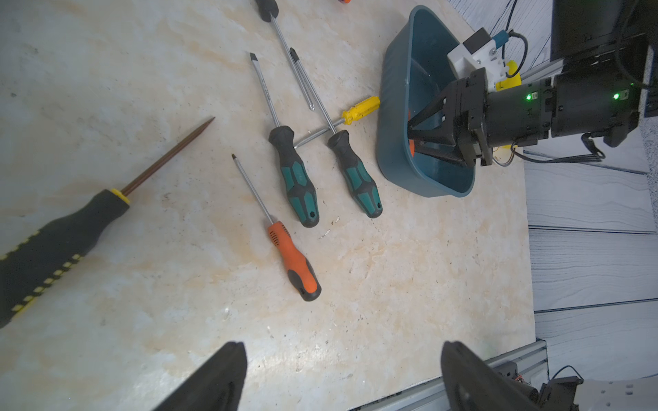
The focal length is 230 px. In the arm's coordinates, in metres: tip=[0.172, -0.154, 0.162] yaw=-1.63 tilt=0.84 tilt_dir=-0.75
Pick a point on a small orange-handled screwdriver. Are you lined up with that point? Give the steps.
Small orange-handled screwdriver: pixel (295, 263)
Spot straight below the gripper: (243, 294)
Error right in the image ≈ 0.044 m
Error up in the image ≈ 0.027 m
Image right, in the arm's axes = (cos(yaw), sin(yaw)) = (cos(-1.63), sin(-1.63)) = (-0.059, -0.998)
Image up, in the arm's axes = (-sin(yaw), cos(yaw)) = (0.998, -0.059)
Move = error right × image right + error up × image up = 0.044 × (-0.059, -0.998) + 0.027 × (0.998, -0.059) = (0.024, -0.046) m
Target = tip + move = (0.172, -0.154) + (0.024, -0.046) = (0.196, -0.200) m
Distance to move = √(0.024² + (-0.046)²) = 0.052 m
Lined up (within 0.02 m)? 0.052 ≥ 0.02, so no
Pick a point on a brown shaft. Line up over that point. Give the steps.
Brown shaft: pixel (197, 132)
Spot straight below the gripper: (243, 294)
Error right in the image ≈ -0.048 m
Error up in the image ≈ 0.135 m
Image right, in the arm's axes = (cos(yaw), sin(yaw)) = (cos(-1.63), sin(-1.63)) = (-0.059, -0.998)
Image up, in the arm's axes = (-sin(yaw), cos(yaw)) = (0.998, -0.059)
Move = error right × image right + error up × image up = -0.048 × (-0.059, -0.998) + 0.135 × (0.998, -0.059) = (0.138, 0.040) m
Target = tip + move = (0.172, -0.154) + (0.138, 0.040) = (0.310, -0.114) m
Distance to move = √(0.138² + 0.040²) = 0.144 m
Already lined up (within 0.02 m)? 0.144 ≥ 0.02, so no
